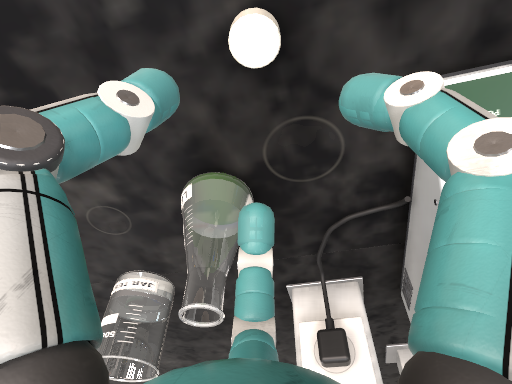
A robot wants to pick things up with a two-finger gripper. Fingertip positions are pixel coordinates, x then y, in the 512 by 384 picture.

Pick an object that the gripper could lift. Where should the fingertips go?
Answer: [[215, 33], [294, 38]]

